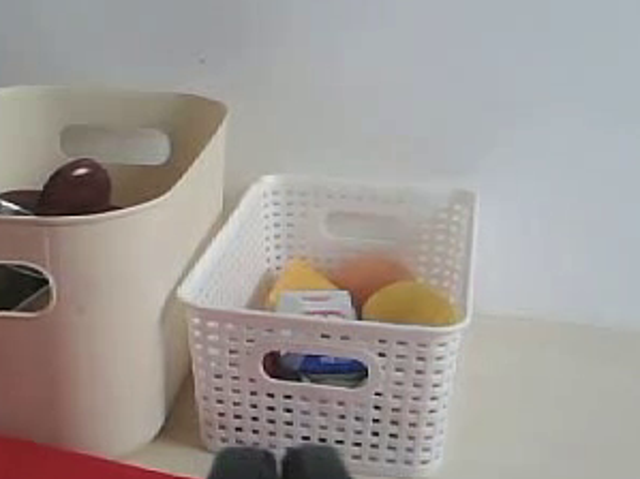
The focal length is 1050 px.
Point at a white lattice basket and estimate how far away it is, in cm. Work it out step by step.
Location: (388, 422)
Edge pixels: (187, 311), (460, 336)
Apparent size = sqrt((460 - 187)^2 + (336 - 311)^2) = 274 px
Physical size: about 13.3 cm
Distance from the camera = focal length * physical size / apparent size = 1050 * 13.3 / 274 = 51.0 cm
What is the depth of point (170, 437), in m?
0.56
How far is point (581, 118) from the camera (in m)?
0.65
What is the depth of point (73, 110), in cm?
70.7
